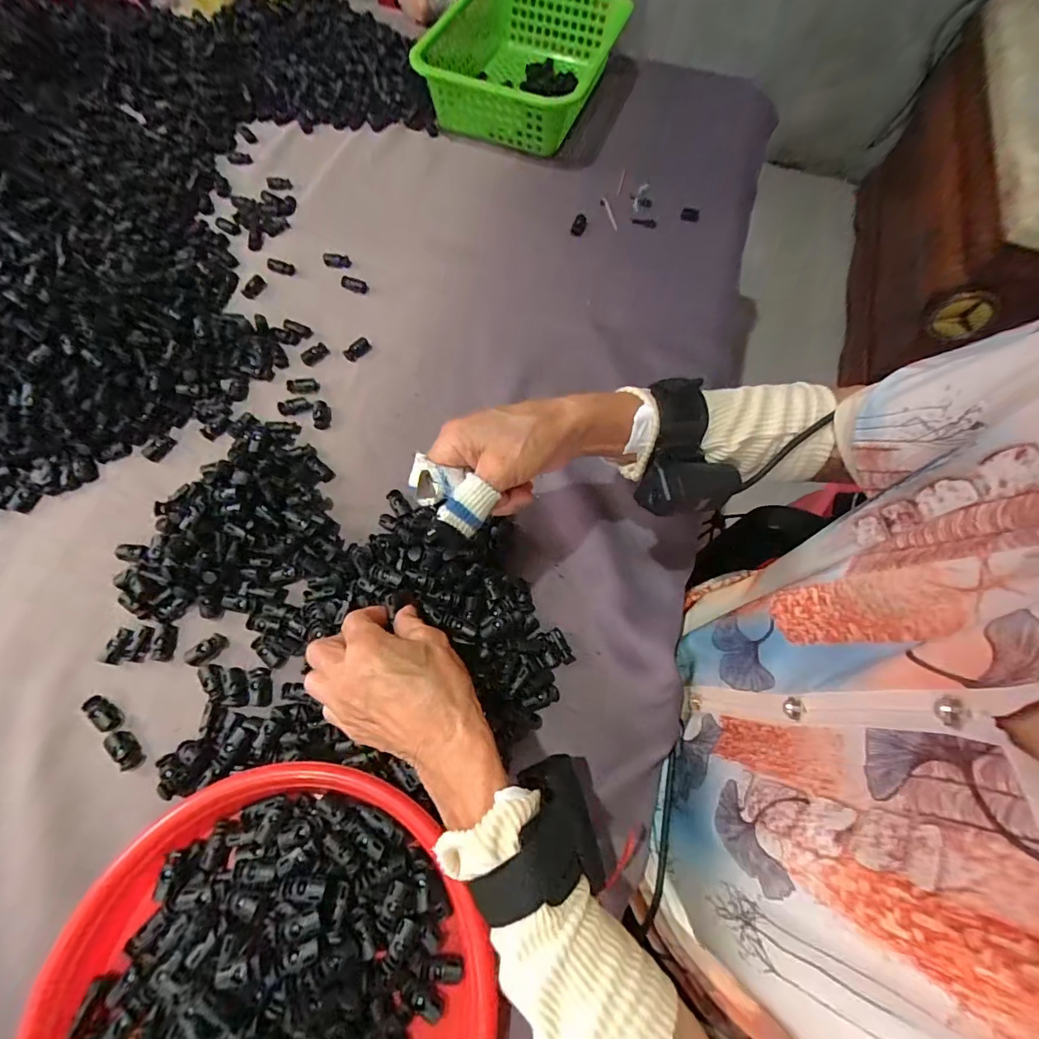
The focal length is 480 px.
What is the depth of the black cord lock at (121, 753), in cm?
34.2
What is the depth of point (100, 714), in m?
0.35
